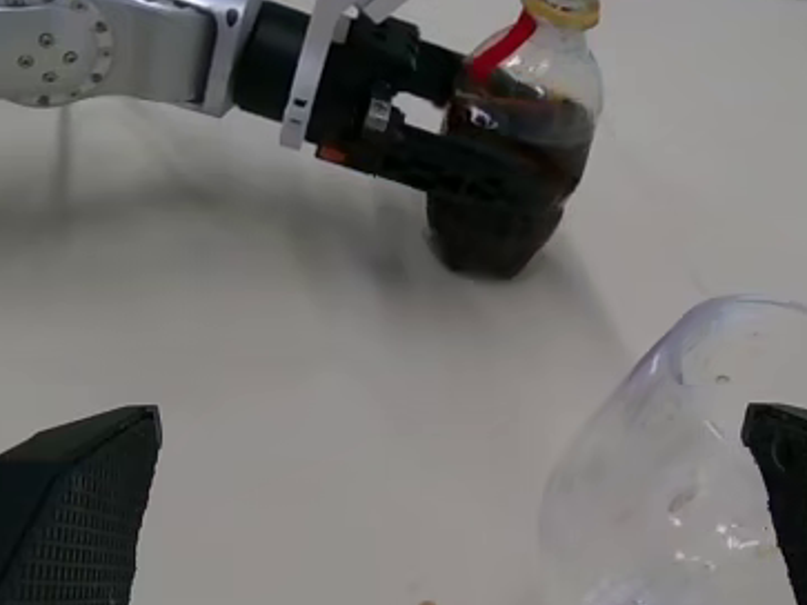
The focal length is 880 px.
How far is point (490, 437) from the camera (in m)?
0.366
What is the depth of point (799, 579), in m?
0.094
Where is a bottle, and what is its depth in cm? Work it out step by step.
Pixel: (532, 83)
Opposite edges: (453, 97), (592, 138)
Size in the image = sqrt((592 - 453)**2 + (138 - 97)**2) = 145 px
Actual size ~ 6.5 cm
Distance from the camera = focal length * actual size / size in the image = 880 * 6.5 / 145 = 39.4 cm
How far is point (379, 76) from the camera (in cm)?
36.1
